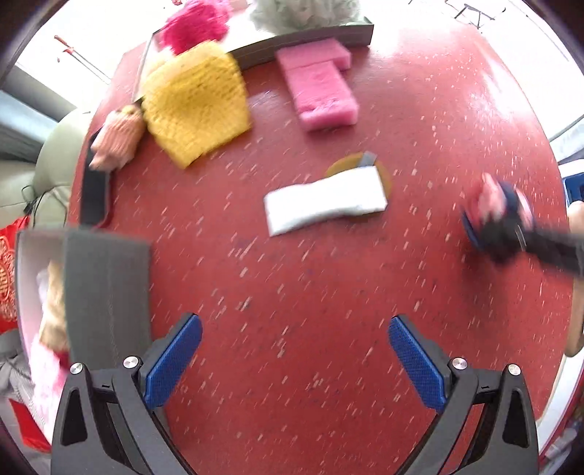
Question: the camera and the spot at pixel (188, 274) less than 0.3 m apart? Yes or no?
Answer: yes

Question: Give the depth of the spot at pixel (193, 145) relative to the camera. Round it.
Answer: about 0.17 m

